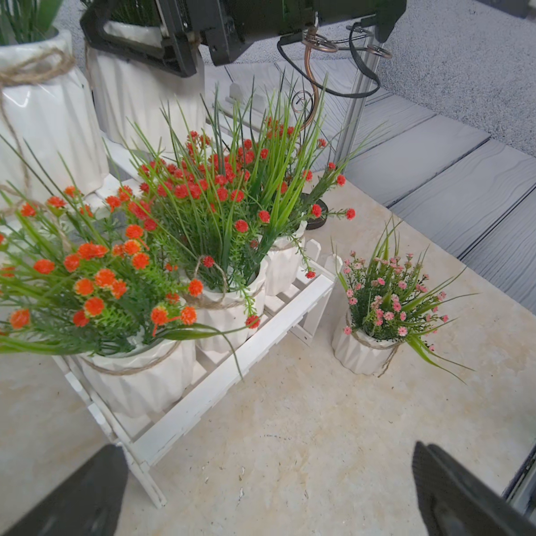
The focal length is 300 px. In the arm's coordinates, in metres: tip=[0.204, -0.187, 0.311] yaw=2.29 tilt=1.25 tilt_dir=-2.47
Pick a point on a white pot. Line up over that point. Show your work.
White pot: at (140, 393)
Spot straight below the gripper: below the image
Error right in the image ≈ -0.076 m
Error up in the image ≈ 0.074 m
Image right, in the arm's axes = (cos(yaw), sin(yaw)) = (cos(2.29), sin(2.29)) = (-0.659, 0.752)
Image up, in the arm's axes = (-sin(yaw), cos(yaw)) = (-0.752, -0.659)
Move = error right × image right + error up × image up = -0.076 × (-0.659, 0.752) + 0.074 × (-0.752, -0.659) = (-0.006, -0.106) m
New position = tip + move = (0.204, -0.187) + (-0.006, -0.106) = (0.198, -0.293) m
Distance to move = √((-0.006)² + (-0.106)²) = 0.106 m
Lined up already (within 0.02 m)? 0.106 ≥ 0.02, so no
